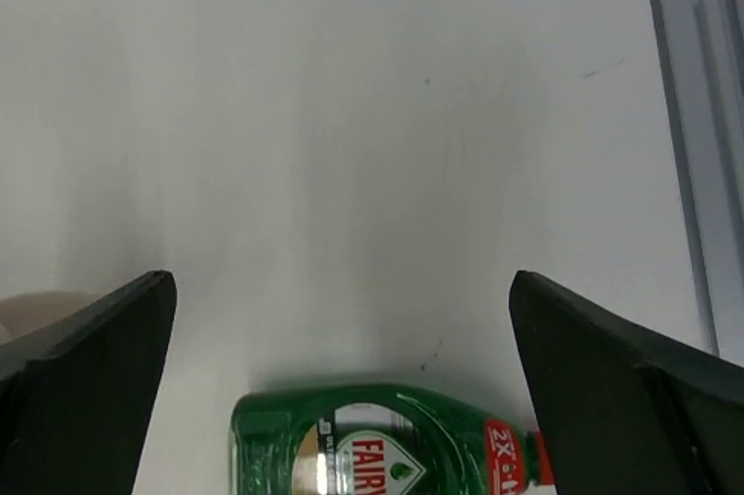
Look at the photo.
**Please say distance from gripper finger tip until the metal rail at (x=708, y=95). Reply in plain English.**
The gap between the jaw tips and the metal rail at (x=708, y=95) is about 37.9 cm.

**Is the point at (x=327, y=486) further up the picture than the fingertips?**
No.

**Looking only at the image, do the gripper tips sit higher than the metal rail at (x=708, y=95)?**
No.

